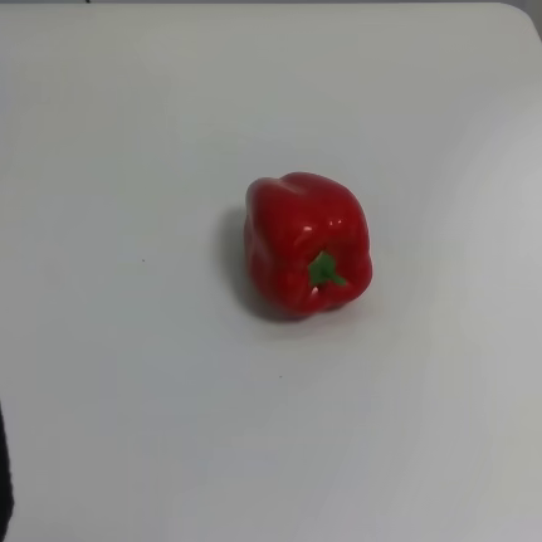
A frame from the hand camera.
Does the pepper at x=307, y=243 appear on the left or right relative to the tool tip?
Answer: right
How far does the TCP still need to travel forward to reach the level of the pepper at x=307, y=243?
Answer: ~11.7 inches
